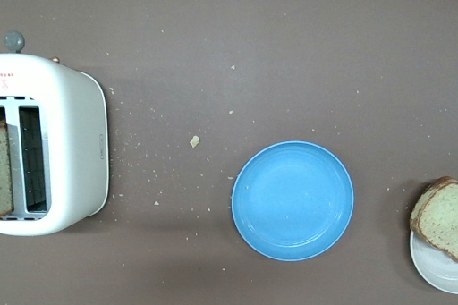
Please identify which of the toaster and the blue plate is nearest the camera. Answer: the toaster
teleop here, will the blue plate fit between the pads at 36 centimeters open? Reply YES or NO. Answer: YES
